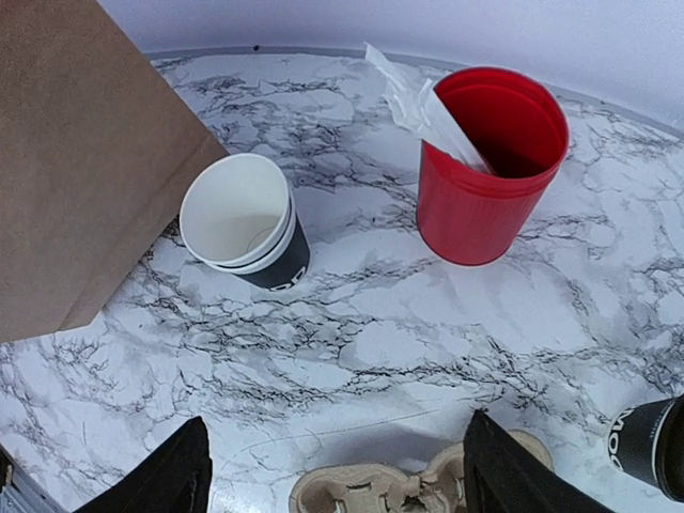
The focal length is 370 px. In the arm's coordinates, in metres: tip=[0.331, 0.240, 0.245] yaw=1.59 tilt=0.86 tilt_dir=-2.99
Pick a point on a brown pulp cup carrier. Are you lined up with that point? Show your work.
Brown pulp cup carrier: pixel (353, 488)
Where the gripper would land if it went straight down: (375, 412)
Offset right in the image ≈ -0.019 m
Offset up in the image ≈ -0.071 m
Image right, in the arm's axes = (cos(yaw), sin(yaw)) = (cos(1.59), sin(1.59)) = (-0.019, 1.000)
Image up, in the arm's axes = (-sin(yaw), cos(yaw)) = (-1.000, -0.019)
Move = offset right × image right + offset up × image up = -0.019 × (-0.019, 1.000) + (-0.071) × (-1.000, -0.019) = (0.071, -0.018) m
New position = tip + move = (0.331, 0.240) + (0.071, -0.018) = (0.402, 0.222) m
Length of the move = √(0.071² + (-0.018)²) = 0.073 m
Lined up (within 0.02 m)? 0.073 ≥ 0.02, so no
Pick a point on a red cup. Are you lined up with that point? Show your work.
Red cup: pixel (473, 213)
Where the gripper would land if it went straight down: (375, 412)
Offset right in the image ≈ 0.082 m
Offset up in the image ≈ 0.132 m
Image right, in the arm's axes = (cos(yaw), sin(yaw)) = (cos(1.59), sin(1.59)) = (-0.019, 1.000)
Image up, in the arm's axes = (-sin(yaw), cos(yaw)) = (-1.000, -0.019)
Move = offset right × image right + offset up × image up = 0.082 × (-0.019, 1.000) + 0.132 × (-1.000, -0.019) = (-0.134, 0.079) m
New position = tip + move = (0.331, 0.240) + (-0.134, 0.079) = (0.197, 0.319) m
Length of the move = √((-0.134)² + 0.079²) = 0.156 m
Lined up (within 0.02 m)? 0.156 ≥ 0.02, so no
